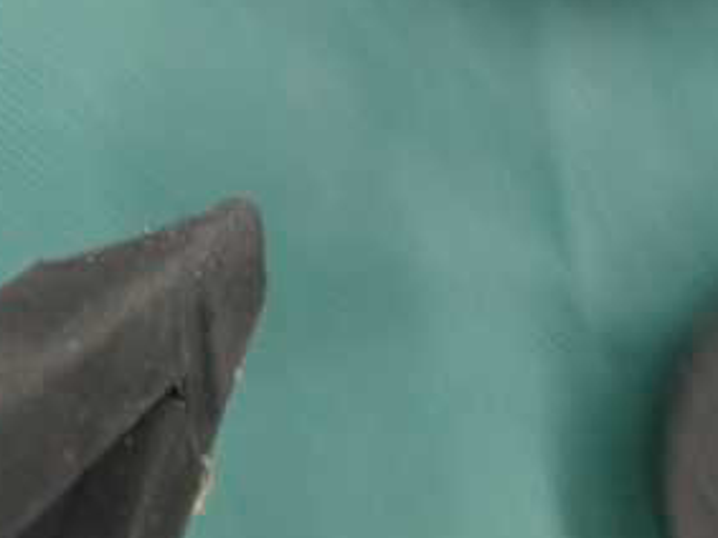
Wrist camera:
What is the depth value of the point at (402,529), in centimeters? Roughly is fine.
22 centimeters
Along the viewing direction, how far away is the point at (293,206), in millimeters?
222 millimeters
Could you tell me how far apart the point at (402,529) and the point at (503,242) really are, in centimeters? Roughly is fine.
4 centimeters
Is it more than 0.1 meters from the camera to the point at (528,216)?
yes
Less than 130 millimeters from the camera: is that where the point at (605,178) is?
no
